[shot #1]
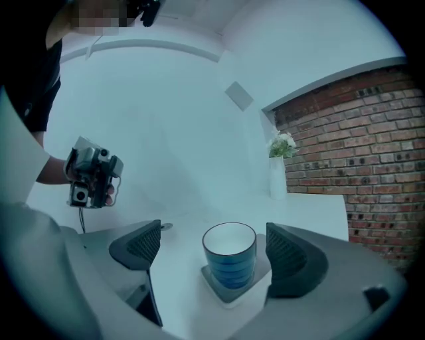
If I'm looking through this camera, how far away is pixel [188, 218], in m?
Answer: 0.443 metres.
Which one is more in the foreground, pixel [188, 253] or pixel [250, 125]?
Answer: Pixel [188, 253].
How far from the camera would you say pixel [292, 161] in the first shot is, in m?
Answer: 0.633 metres.
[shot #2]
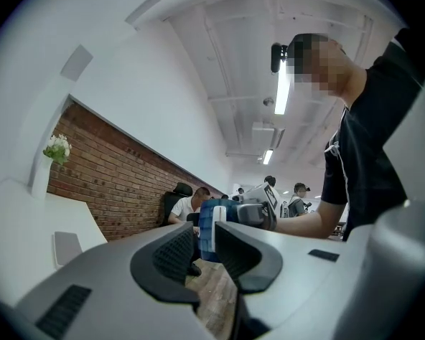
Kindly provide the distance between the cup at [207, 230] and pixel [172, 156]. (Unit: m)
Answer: 1.345 metres.
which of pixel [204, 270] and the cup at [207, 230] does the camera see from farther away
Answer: Pixel [204, 270].
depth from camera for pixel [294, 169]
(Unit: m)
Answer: 4.280 metres.
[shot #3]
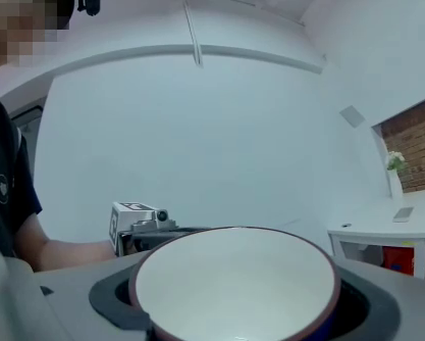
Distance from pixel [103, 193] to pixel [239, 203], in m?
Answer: 0.621 metres.
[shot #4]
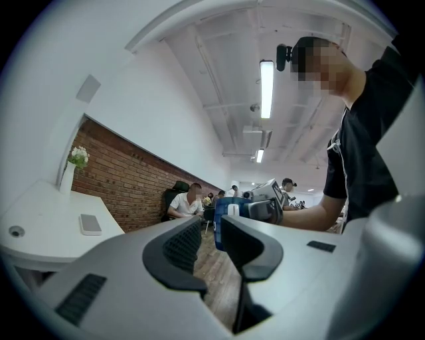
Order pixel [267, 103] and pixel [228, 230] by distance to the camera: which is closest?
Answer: Pixel [228, 230].
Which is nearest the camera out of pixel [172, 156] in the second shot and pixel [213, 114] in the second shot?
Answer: Pixel [172, 156] in the second shot.
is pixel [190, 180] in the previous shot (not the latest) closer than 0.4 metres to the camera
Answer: No.
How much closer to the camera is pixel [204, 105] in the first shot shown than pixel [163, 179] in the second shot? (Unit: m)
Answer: 0.776 metres.
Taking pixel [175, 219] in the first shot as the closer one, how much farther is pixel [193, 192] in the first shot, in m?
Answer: 0.111 metres.
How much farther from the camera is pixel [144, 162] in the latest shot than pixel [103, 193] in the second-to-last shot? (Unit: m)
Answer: 0.558 metres.
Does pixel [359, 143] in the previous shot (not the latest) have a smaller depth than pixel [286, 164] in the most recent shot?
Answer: Yes.
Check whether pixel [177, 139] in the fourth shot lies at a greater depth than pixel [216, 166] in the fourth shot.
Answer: No.
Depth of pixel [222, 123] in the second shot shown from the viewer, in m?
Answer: 2.690 metres.
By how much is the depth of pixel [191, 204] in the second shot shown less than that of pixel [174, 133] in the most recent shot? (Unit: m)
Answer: 0.246 metres.
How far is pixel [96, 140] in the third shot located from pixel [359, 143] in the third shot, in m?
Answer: 1.865 metres.
